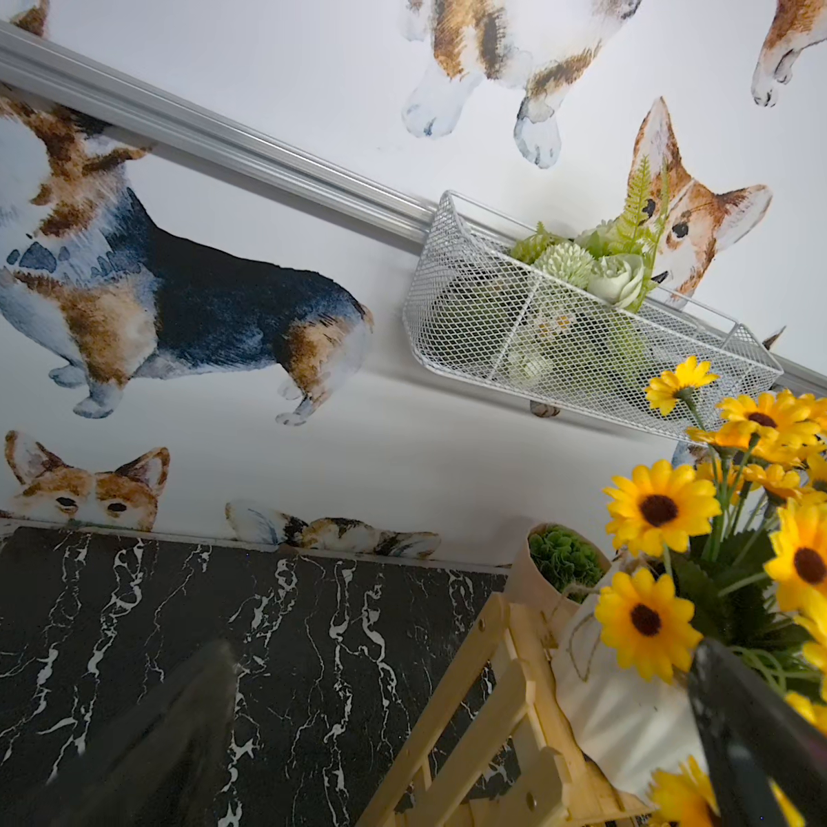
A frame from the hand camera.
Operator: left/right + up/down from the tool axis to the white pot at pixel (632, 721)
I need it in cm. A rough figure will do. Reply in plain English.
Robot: The offset is 7 centimeters right and 12 centimeters down.
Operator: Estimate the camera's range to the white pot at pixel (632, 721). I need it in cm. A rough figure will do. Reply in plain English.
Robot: 20 centimeters or so.
